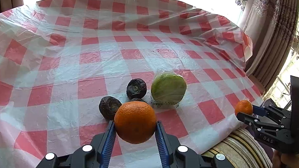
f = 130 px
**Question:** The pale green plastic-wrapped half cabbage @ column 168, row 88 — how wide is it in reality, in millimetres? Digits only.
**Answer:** 63

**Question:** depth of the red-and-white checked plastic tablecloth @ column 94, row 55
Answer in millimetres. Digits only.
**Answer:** 316

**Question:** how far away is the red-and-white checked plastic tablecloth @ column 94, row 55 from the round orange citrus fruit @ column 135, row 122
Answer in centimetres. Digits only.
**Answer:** 26.7

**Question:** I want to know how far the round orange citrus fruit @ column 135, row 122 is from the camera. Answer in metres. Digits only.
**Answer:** 0.107

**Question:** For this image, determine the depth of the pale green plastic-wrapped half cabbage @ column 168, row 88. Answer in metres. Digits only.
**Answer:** 0.207

